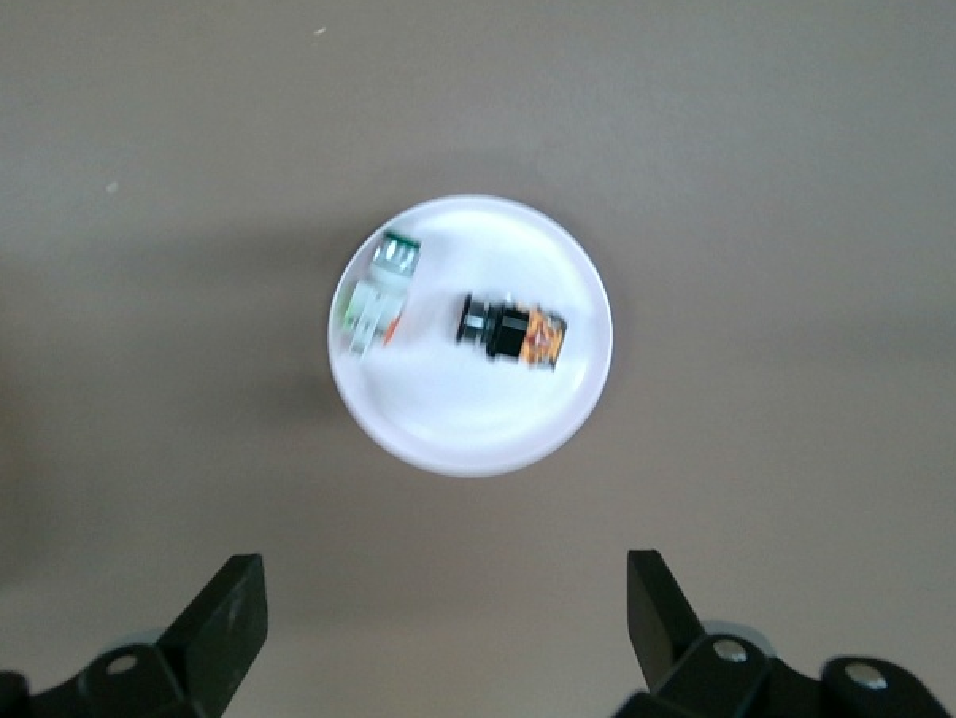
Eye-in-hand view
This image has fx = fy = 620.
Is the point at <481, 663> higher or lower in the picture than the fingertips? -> Lower.
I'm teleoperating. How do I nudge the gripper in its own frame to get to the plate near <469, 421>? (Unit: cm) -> Right: 0.1 cm; down: 2.9 cm; forward: 26.5 cm.
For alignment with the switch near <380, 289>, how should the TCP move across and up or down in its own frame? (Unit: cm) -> Left: 5.2 cm; up: 6.5 cm.
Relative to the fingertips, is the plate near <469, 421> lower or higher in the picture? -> Higher.
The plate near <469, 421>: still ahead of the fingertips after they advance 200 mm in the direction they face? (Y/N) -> Y.
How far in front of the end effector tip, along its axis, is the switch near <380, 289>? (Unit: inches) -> 8.7 in.
